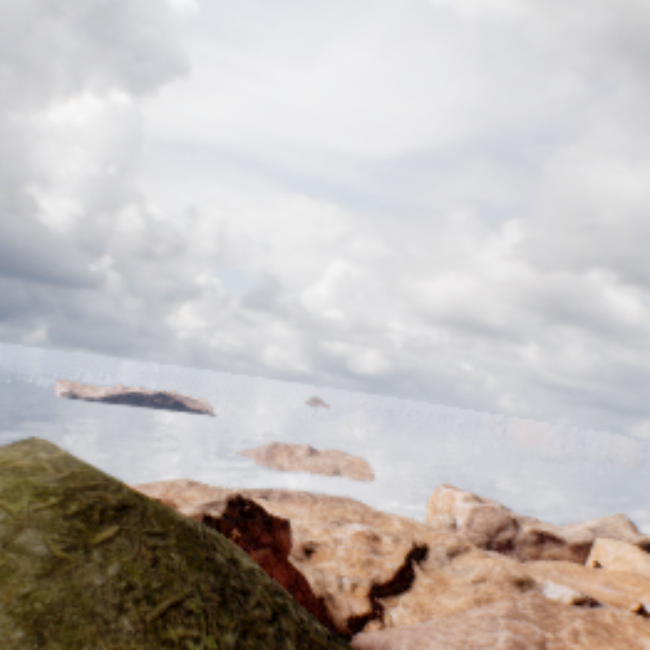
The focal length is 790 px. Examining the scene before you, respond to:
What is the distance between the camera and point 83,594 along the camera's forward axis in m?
19.0

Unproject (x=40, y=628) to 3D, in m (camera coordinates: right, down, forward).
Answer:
(-6.66, 7.25, 17.33)

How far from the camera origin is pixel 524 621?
158 ft

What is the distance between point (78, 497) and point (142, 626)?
495cm

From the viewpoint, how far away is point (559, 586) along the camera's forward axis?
59.9 meters

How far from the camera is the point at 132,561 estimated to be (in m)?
20.9

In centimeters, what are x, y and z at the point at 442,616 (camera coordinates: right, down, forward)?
(803, 2114, 5502)

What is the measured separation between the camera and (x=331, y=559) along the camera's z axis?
204 feet

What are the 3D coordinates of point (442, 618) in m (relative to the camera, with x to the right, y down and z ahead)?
(7.66, 20.31, 52.41)

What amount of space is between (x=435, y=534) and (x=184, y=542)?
53297mm

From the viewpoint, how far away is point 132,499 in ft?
76.6

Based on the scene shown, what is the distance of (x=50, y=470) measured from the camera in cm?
2358

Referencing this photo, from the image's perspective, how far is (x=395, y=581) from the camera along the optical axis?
60077 millimetres

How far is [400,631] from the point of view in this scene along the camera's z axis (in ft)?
166
